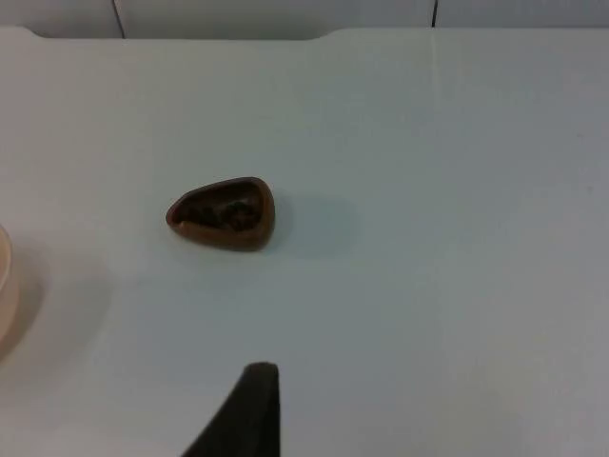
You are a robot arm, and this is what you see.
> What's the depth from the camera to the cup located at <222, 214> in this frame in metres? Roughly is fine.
I'd say 0.52 metres.
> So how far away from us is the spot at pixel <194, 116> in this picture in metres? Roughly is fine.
0.62 metres or so.
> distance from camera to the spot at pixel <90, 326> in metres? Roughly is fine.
The camera is 0.46 metres from the spot at pixel <90, 326>.
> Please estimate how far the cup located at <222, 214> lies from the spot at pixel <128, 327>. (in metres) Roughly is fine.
~0.13 metres
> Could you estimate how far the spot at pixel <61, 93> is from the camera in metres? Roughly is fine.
About 0.66 metres from the camera.
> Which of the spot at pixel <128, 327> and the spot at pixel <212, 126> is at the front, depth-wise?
That would be the spot at pixel <128, 327>.
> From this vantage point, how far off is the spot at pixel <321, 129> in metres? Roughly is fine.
About 0.60 metres from the camera.
